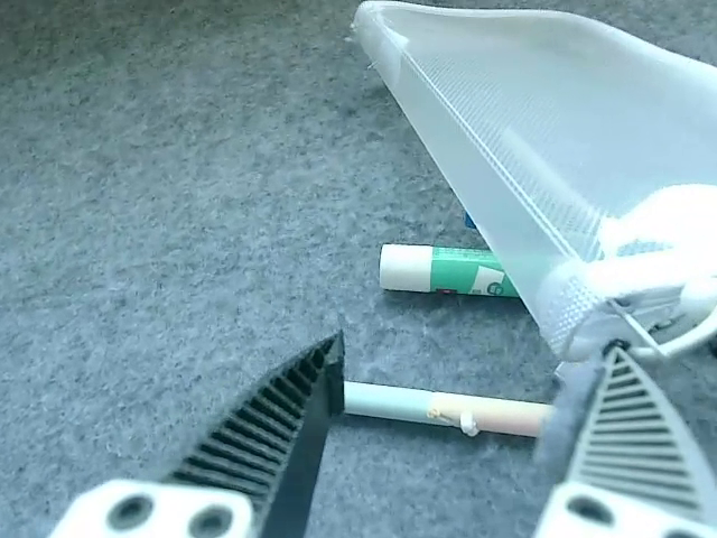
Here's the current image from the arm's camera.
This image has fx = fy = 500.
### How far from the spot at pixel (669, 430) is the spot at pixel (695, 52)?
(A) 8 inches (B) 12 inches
(B) 12 inches

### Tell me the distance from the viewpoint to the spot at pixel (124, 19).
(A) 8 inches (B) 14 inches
(B) 14 inches

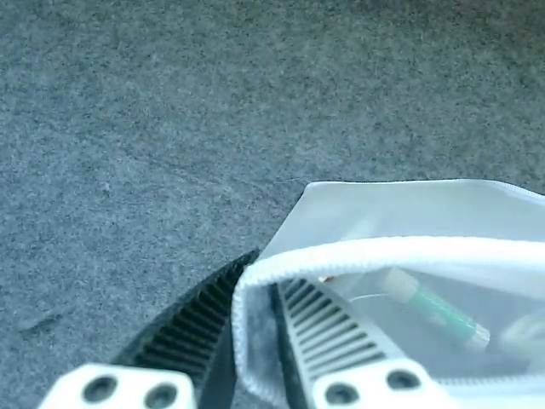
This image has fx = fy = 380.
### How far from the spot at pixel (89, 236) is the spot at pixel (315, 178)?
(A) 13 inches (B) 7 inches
(B) 7 inches

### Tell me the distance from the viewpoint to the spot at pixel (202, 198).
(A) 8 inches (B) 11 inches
(B) 11 inches

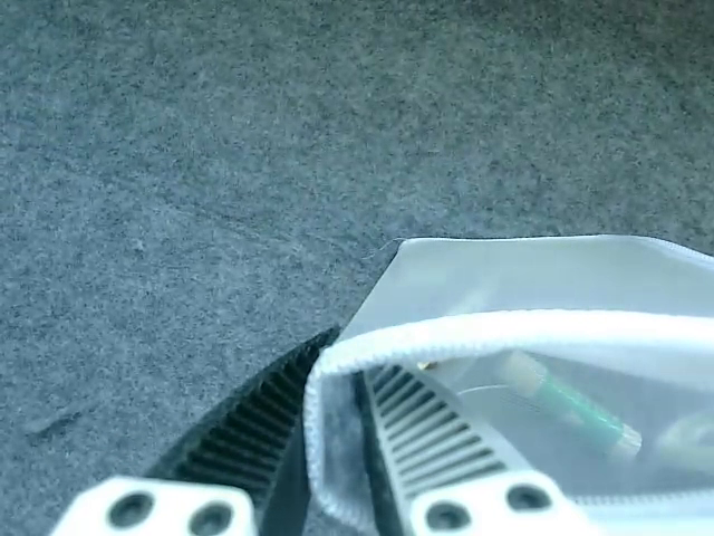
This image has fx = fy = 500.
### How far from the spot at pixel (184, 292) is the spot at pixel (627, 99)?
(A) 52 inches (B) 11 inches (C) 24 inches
(B) 11 inches

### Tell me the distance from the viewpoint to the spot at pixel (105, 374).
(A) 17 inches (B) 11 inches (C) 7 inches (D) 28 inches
(B) 11 inches

